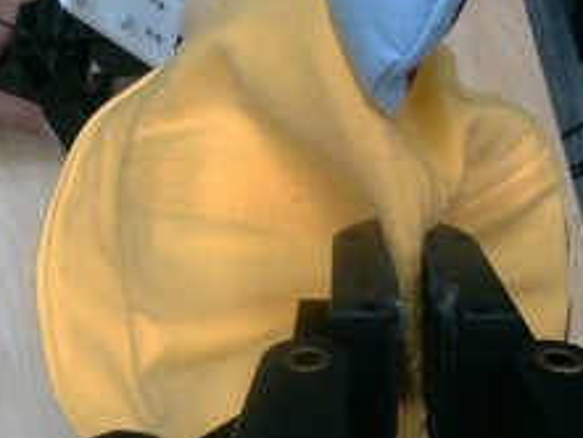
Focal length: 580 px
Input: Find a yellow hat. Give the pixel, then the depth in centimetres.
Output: <220, 233>, 13.8 cm
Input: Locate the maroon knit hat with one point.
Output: I don't see any maroon knit hat in this image.
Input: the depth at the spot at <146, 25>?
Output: Approximately 32.1 cm
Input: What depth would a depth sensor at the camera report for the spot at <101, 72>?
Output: Approximately 33.4 cm
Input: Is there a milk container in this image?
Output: Nope
